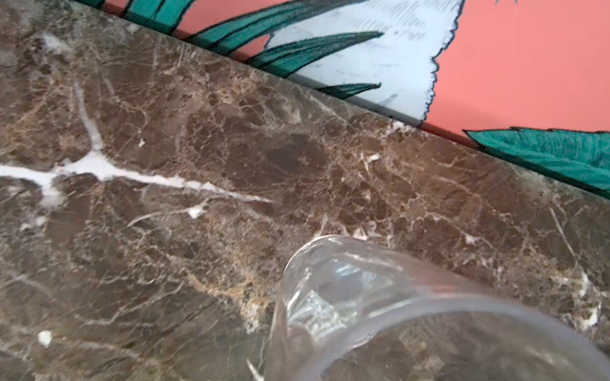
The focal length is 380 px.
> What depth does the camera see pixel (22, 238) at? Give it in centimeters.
17.8 centimeters
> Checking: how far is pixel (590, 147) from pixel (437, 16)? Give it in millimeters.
195 millimeters
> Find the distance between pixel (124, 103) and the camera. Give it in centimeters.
21.2 centimeters
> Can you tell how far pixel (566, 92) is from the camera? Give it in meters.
0.273 meters
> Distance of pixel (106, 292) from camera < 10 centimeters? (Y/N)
N
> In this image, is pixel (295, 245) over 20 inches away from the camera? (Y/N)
N
